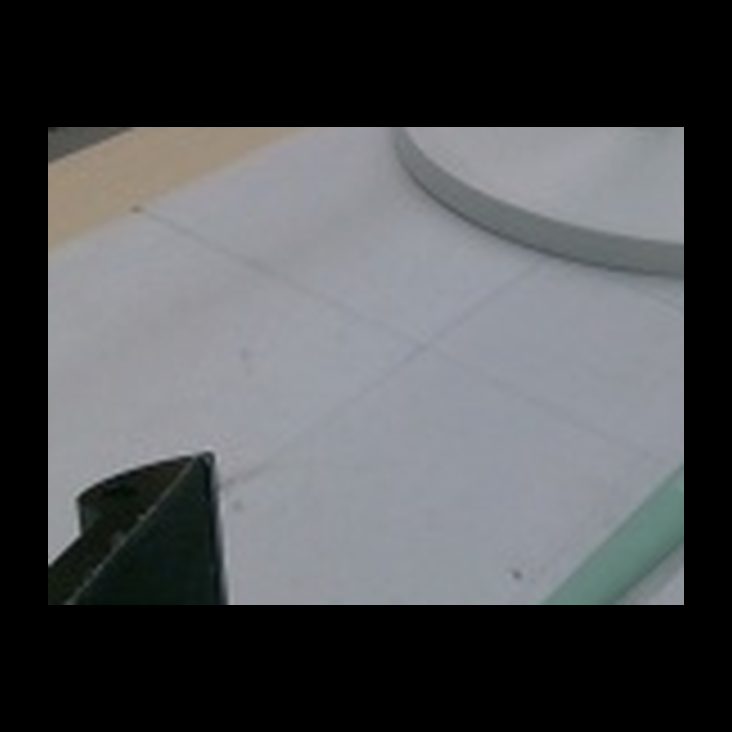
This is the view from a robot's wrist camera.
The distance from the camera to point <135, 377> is 11.1 inches.
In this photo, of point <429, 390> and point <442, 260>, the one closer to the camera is point <429, 390>.
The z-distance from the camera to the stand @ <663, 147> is 14.5 inches.
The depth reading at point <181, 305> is 12.2 inches.
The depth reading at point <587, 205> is 13.1 inches.
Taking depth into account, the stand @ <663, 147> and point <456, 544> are 8.3 inches apart.
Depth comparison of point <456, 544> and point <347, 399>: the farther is point <347, 399>.
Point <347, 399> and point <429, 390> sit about 0.9 inches from each other.
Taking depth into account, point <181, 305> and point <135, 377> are 1.4 inches apart.
